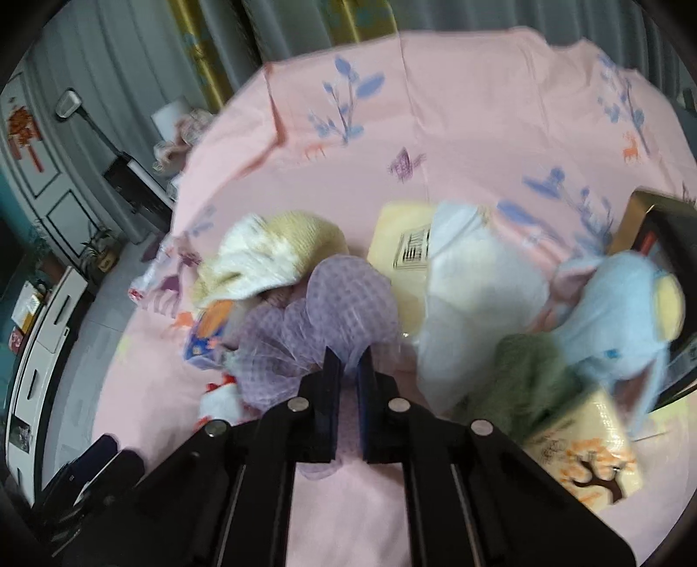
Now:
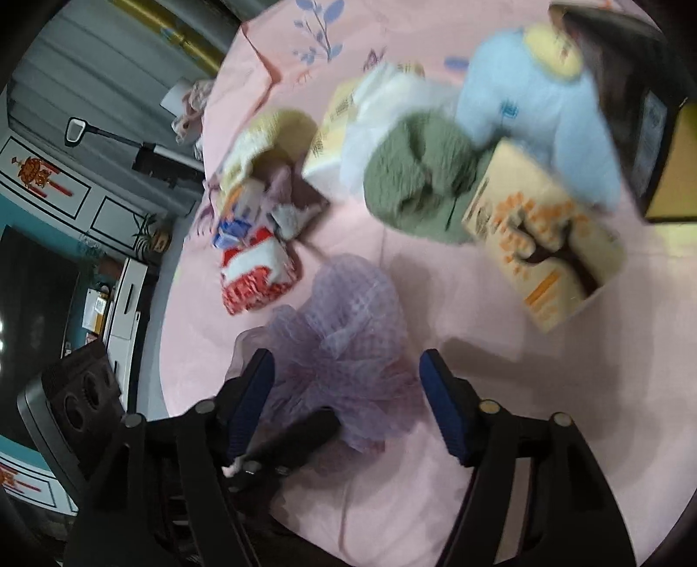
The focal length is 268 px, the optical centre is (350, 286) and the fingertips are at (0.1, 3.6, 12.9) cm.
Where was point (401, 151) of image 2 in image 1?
[519, 383]
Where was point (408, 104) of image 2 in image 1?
[497, 289]
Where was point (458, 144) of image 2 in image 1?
[566, 386]
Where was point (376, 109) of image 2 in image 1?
[456, 278]
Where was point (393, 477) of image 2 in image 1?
out of view
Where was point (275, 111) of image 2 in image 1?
[311, 222]
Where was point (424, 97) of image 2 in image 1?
[513, 282]
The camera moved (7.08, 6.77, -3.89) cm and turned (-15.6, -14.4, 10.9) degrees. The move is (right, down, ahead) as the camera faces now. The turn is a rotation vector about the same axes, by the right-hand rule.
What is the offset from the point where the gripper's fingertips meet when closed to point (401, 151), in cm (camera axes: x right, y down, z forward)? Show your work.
In image 1: (519, 383)
Lens distortion: too large to triangulate
Depth ≈ 11.5 cm
Right of the camera ≈ 2.5 cm
Down from the camera ≈ -6.4 cm
From the fingertips = (right, down, depth) − fingertips = (2.5, -6.4, 11.5) − (0.1, 3.6, 12.9) = (2.4, -10.0, -1.4) cm
Would closing now pinch that exact spot? no
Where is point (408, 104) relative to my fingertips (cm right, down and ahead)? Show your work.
In image 1: (497, 289)
Lens distortion: noticeable, but triangulation still works here
With the camera's turn undone = (497, 289) rotated by (15.6, 14.4, -10.9) degrees = (603, 163)
Disparity in x = 603 − 408 = 195 px
Pixels from centre = 603 − 350 = 253 px
Depth = (focal length × move right − pixels from centre × move ahead) / disparity = (268 × 7.08 − 253 × (-3.89)) / 195 = (1897.44 − (-984.17)) / 195 = 2881.61 / 195 = 14.8 cm
Right of the camera ≈ 4.0 cm
Down from the camera ≈ -12.3 cm
From the fingertips = (right, down, depth) − fingertips = (4.0, -12.3, 14.8) − (0.1, 3.6, 12.9) = (3.9, -15.9, 1.9) cm
Would closing now pinch that exact spot? no
